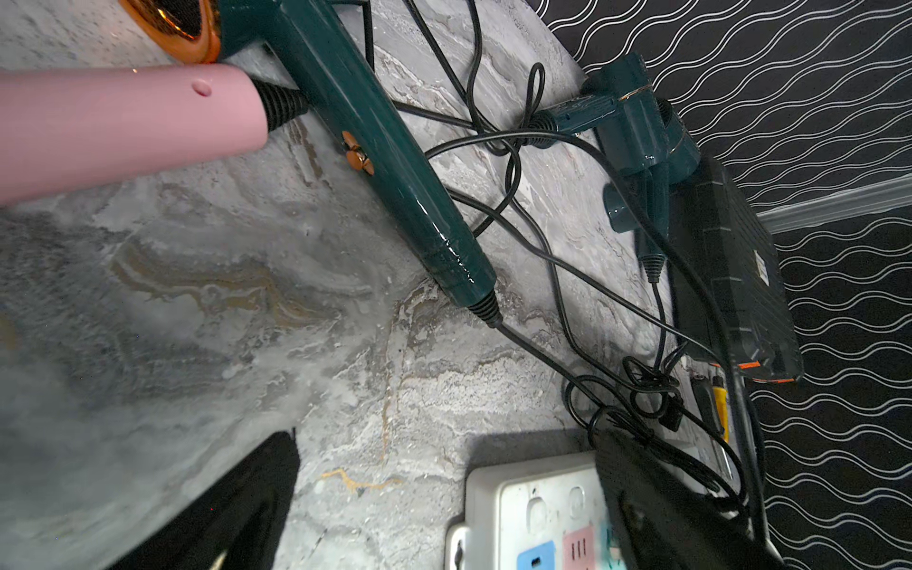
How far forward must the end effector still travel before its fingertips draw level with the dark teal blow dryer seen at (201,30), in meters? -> 0.090m.
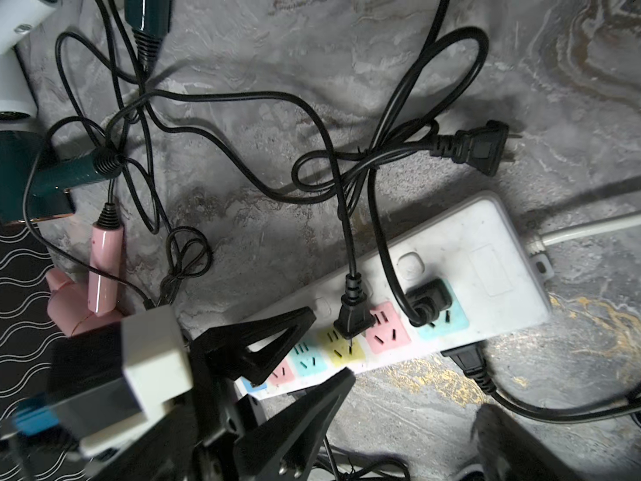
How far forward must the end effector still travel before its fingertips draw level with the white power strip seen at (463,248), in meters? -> 0.099m.
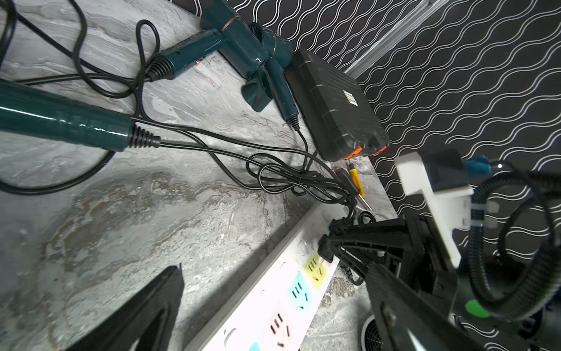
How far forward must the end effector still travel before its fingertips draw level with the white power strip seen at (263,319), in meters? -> 0.042m.
